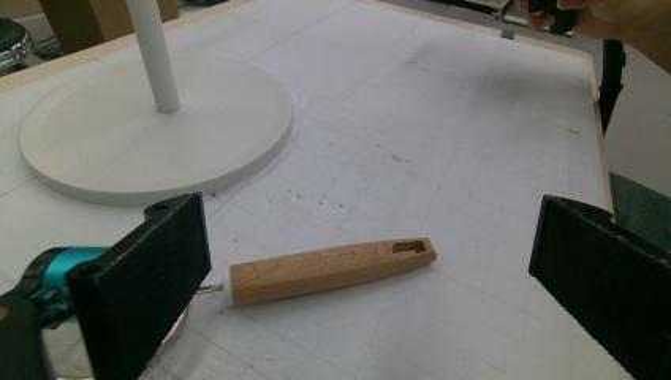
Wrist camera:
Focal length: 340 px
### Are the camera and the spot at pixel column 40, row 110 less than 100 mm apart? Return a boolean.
false

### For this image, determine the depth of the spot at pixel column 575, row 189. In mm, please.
283 mm

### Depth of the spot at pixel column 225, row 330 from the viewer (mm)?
173 mm

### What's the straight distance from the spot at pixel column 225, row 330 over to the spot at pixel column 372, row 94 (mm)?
275 mm

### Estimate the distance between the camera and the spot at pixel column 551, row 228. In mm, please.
89 mm

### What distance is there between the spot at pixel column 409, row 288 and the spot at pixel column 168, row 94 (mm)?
237 mm

